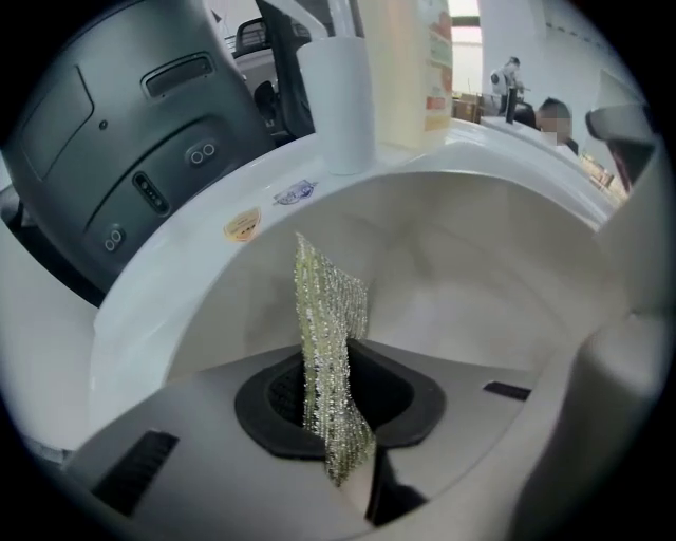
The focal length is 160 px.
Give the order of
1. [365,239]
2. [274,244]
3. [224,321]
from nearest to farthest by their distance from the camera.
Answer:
[224,321] → [274,244] → [365,239]

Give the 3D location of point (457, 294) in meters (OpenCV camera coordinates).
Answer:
(0.116, 0.027, 0.129)

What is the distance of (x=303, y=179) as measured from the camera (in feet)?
0.473

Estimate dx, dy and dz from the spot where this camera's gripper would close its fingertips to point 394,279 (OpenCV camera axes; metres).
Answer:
(0.048, -0.041, 0.037)

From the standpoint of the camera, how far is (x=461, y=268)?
0.129 meters

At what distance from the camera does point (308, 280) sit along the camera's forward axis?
0.086m

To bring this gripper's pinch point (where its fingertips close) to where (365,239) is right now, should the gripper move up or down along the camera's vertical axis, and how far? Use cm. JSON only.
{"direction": "up", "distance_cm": 7.7}

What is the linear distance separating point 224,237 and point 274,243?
6.0 centimetres

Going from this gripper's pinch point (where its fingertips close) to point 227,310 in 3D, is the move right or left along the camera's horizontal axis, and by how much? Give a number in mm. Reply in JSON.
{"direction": "left", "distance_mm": 72}

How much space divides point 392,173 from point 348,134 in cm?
4.9

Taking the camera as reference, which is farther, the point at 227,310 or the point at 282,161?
the point at 282,161

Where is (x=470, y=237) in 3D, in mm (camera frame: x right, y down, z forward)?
(123, -27, 120)

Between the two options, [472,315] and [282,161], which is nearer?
[472,315]

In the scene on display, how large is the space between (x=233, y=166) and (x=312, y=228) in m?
0.287

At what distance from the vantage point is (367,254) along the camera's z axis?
0.460ft

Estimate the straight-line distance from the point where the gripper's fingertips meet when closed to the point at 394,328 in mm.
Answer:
48

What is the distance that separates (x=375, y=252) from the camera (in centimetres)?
14.2

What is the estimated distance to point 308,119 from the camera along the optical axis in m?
0.375

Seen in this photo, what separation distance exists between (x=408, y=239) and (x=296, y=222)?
10.2 centimetres

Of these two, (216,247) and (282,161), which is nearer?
(216,247)

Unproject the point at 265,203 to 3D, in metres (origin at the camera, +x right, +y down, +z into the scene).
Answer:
(-0.066, -0.059, 0.136)

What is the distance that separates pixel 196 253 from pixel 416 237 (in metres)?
0.205

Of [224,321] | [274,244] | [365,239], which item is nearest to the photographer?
[224,321]

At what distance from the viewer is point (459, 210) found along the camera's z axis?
0.117 m

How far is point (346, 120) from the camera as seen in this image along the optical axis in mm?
99

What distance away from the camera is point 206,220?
134 millimetres
